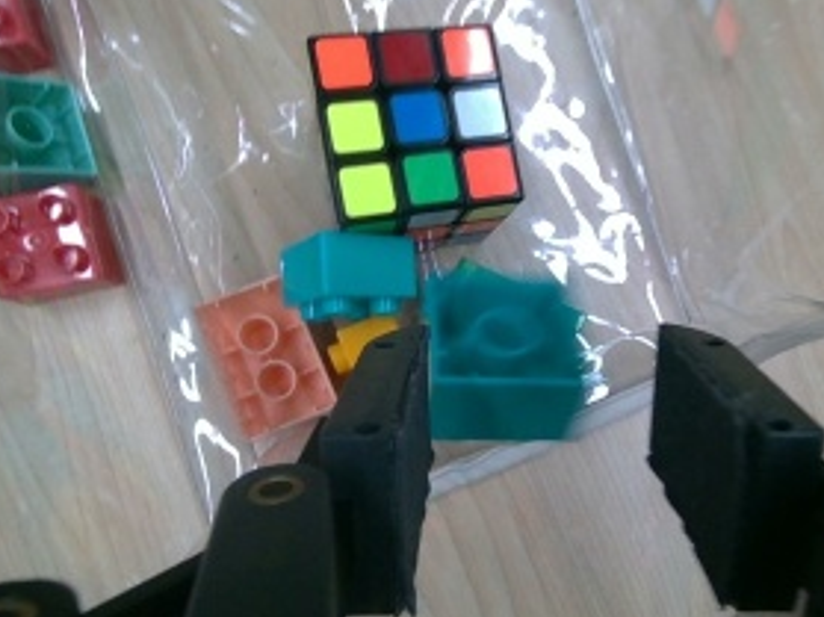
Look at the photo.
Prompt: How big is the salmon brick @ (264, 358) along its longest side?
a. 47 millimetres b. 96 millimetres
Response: a

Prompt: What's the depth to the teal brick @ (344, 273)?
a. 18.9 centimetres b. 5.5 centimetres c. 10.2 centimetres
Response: a

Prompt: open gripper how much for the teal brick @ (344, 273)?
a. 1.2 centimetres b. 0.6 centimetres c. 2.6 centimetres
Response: c

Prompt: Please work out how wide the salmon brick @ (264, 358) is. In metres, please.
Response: 0.030 metres.

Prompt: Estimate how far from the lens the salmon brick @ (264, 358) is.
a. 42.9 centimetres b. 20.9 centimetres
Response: b

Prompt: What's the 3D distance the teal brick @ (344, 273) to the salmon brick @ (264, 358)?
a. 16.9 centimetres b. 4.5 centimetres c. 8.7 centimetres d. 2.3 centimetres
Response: b

